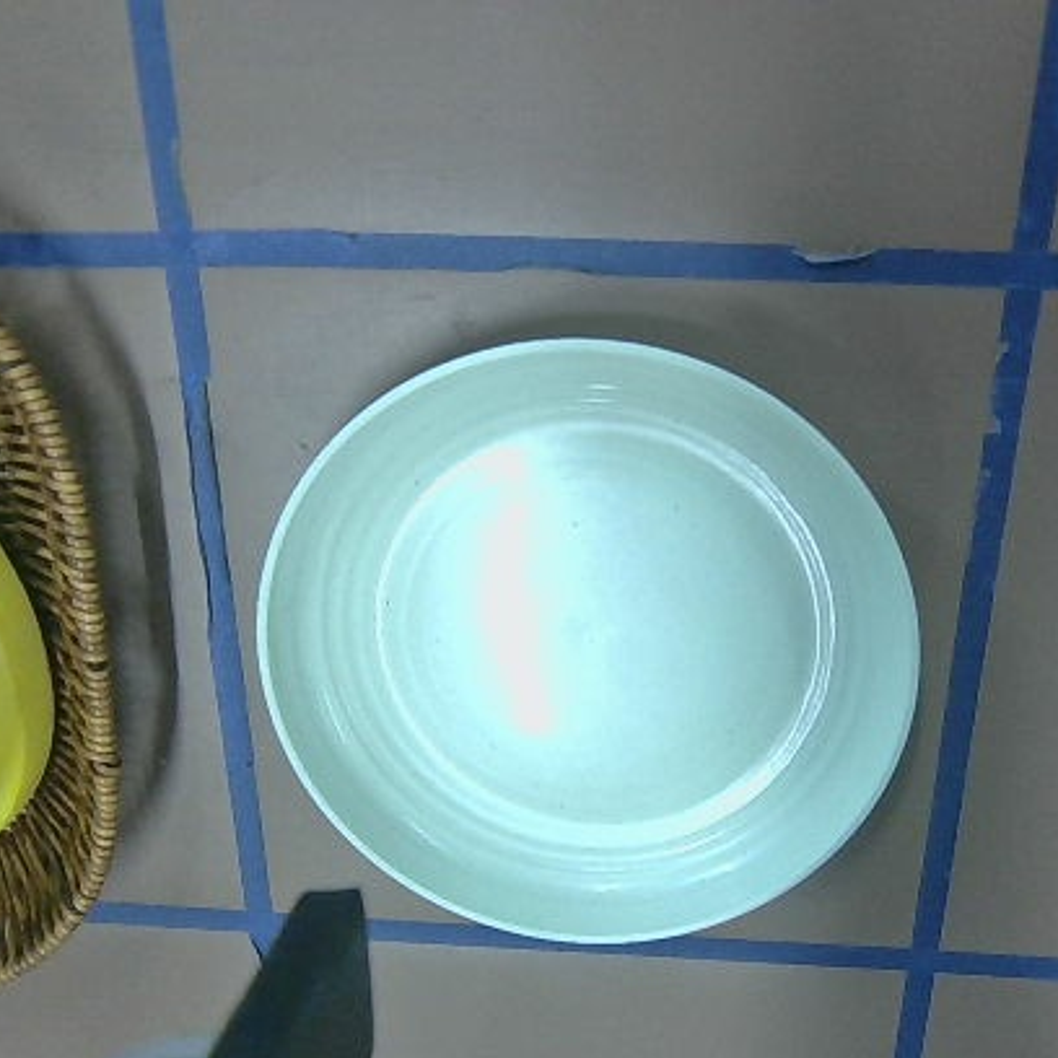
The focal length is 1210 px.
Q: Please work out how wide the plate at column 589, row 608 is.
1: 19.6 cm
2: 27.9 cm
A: 1
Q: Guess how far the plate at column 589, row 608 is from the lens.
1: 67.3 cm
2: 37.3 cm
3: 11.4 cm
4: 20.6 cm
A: 2
